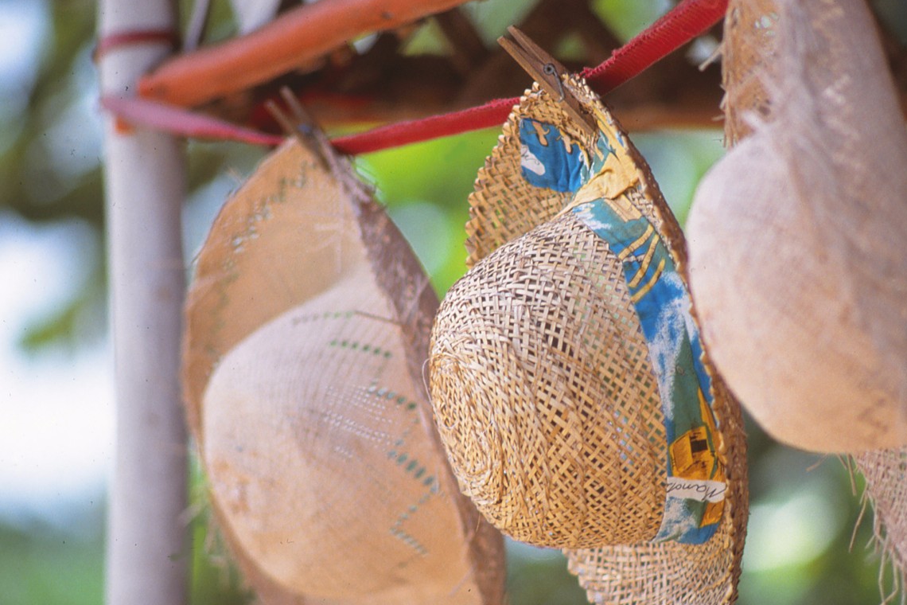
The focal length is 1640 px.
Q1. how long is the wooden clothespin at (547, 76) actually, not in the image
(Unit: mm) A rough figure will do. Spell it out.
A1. seventy-five millimetres

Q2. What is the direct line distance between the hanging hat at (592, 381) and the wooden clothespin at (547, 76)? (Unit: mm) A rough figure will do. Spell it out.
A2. one hundred seventy-four millimetres

